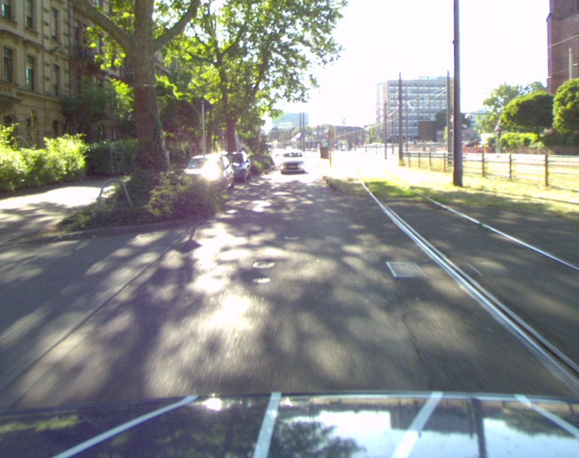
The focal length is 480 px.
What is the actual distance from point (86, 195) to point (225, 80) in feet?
50.0

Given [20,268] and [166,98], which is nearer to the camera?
[20,268]

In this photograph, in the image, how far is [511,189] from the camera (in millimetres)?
10967

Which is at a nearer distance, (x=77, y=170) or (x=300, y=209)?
(x=300, y=209)

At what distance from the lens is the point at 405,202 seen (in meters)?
9.56

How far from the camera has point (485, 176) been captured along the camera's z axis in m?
14.4

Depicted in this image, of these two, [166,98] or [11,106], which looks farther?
[166,98]

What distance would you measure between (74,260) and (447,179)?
10503mm

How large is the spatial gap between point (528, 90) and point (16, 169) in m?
55.8

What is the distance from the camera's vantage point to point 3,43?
2414cm

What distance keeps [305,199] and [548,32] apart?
78122mm

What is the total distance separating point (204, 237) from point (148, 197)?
1.89 m

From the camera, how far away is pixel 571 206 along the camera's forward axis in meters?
8.42

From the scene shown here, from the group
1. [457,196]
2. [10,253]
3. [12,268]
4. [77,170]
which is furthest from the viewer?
[77,170]

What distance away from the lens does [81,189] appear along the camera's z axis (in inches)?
742

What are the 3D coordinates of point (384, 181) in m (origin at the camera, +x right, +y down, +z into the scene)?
(2.73, -1.43, 13.81)

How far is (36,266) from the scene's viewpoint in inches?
269

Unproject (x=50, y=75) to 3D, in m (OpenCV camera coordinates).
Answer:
(-15.63, -9.98, 29.37)

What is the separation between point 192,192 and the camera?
11.7 m

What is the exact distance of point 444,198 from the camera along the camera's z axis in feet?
31.8

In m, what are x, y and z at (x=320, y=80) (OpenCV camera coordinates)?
(1.98, -9.71, 29.98)

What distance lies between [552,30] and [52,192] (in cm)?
7758

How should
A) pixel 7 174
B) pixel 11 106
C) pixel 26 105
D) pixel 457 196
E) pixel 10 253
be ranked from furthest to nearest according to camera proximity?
pixel 26 105, pixel 11 106, pixel 7 174, pixel 457 196, pixel 10 253
